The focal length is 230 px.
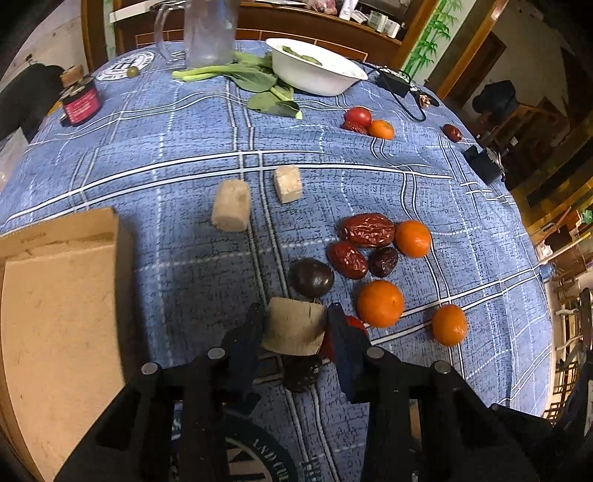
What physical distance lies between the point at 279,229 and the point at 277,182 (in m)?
0.035

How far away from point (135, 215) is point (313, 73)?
24.6 cm

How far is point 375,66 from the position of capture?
0.393 meters

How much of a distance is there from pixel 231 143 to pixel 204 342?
16.2cm

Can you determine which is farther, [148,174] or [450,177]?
[450,177]

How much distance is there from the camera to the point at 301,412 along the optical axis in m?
0.117

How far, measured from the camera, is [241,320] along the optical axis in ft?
0.437

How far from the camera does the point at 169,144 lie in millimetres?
163

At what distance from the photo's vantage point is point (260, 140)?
7.45 inches

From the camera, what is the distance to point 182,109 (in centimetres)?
20.0

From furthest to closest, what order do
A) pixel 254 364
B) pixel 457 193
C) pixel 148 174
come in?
1. pixel 457 193
2. pixel 148 174
3. pixel 254 364

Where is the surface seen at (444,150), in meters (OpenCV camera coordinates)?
(0.235, -0.157, 0.279)

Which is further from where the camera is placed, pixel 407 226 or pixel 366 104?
pixel 366 104

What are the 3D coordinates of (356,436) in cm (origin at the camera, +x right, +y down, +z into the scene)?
(4.2, 12.9, 11.5)

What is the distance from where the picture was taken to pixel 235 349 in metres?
0.081

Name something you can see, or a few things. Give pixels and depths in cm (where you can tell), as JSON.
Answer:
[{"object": "white bowl", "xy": [318, 70], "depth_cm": 20.7}, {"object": "smooth dark round fruit", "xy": [311, 278], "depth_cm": 14.1}, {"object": "blue checked cloth", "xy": [185, 148], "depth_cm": 16.6}, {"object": "shallow cardboard tray", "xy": [56, 296]}]

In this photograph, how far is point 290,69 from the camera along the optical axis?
8.60 inches

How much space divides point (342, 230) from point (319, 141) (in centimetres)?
10.5
